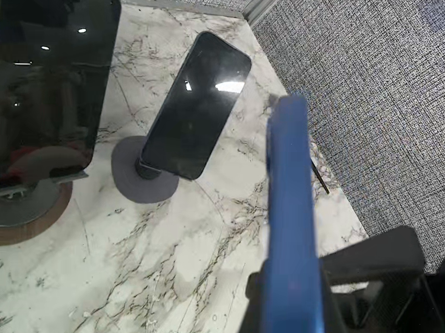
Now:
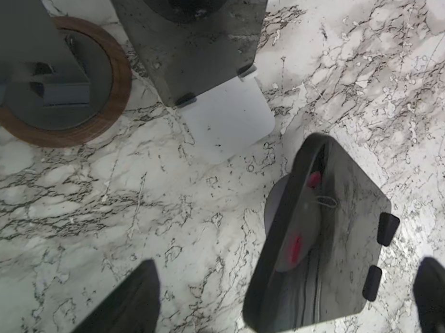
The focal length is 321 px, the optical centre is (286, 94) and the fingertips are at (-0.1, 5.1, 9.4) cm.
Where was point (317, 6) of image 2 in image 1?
[33, 305]
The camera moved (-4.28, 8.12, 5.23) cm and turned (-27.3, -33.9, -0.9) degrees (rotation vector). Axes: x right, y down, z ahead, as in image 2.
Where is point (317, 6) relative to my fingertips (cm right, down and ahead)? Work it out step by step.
Match in image 1: (33, 305)
Lens distortion: small, but non-square pixels can throw off triangulation
Depth by eye ≈ 31.4 cm
Right of the camera ≈ 3.1 cm
Down from the camera ≈ -8.0 cm
From the fingertips = (right, down, depth) - fingertips = (3.1, -8.0, 31.4) - (-0.1, 5.1, 9.4) = (3.2, -13.1, 22.0) cm
Would the fingertips close on that exact spot? no
